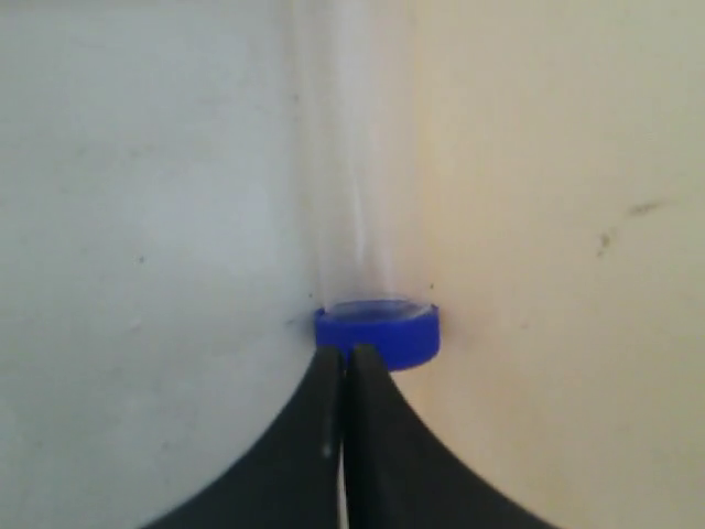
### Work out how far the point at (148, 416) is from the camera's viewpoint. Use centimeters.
approximately 13.7cm

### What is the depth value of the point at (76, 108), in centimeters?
approximately 12.0cm

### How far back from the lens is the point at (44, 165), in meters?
approximately 0.120m

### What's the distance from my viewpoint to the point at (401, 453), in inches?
approximately 3.0in

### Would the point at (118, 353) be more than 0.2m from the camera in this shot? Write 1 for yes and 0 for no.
0

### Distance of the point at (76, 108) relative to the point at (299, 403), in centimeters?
approximately 8.2cm

